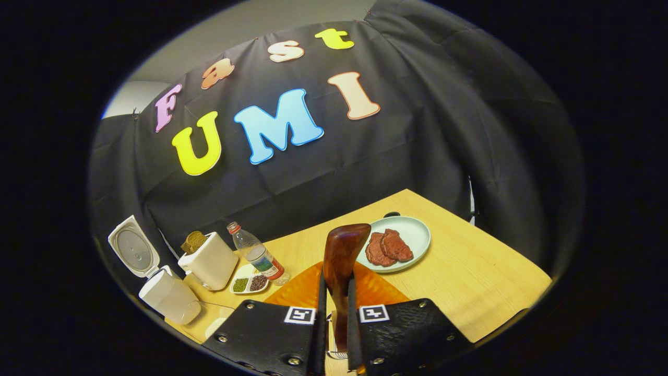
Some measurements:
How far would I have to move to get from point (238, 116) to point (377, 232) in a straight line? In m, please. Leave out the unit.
0.77
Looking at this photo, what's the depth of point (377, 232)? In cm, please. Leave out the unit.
44
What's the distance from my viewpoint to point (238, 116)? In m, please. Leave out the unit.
0.59
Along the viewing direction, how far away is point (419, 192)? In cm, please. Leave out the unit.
71
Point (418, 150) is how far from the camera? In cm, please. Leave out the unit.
67
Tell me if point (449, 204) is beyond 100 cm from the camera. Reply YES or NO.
NO
